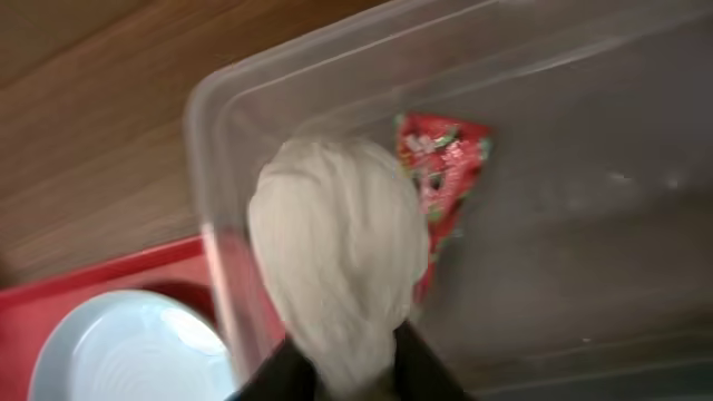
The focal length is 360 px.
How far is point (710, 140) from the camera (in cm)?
19.5
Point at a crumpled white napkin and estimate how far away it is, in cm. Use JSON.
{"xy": [335, 256], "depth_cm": 7.8}
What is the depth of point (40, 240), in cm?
30.1
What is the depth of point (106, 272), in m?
0.27
